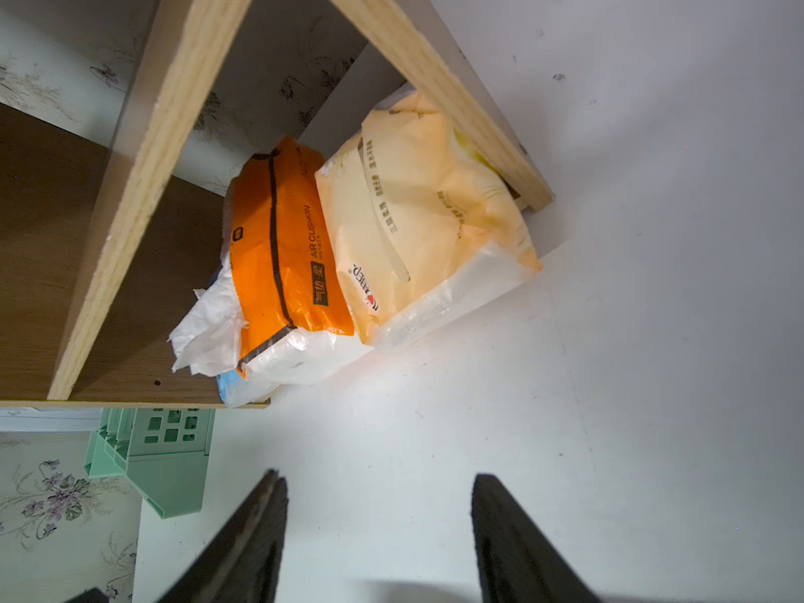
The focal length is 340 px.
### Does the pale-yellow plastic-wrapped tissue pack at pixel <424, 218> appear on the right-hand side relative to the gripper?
Yes.

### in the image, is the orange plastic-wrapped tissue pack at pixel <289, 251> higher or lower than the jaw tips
Higher.

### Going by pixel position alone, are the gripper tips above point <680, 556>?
Yes.

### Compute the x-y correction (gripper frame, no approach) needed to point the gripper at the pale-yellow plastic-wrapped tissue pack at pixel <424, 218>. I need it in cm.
right: 2.3, then up: 5.0

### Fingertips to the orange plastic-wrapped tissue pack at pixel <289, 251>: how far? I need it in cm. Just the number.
13.5

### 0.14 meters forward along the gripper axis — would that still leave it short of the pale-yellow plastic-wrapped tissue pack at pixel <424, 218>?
No.

